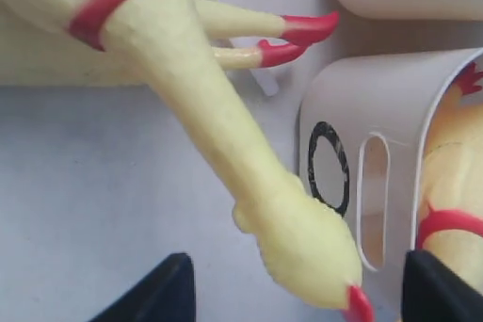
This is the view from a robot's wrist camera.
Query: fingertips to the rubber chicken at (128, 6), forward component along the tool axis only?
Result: Around 2.6 inches forward.
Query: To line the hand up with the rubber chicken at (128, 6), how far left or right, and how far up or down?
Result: 2.2 inches left and 2.6 inches up in the gripper's frame.
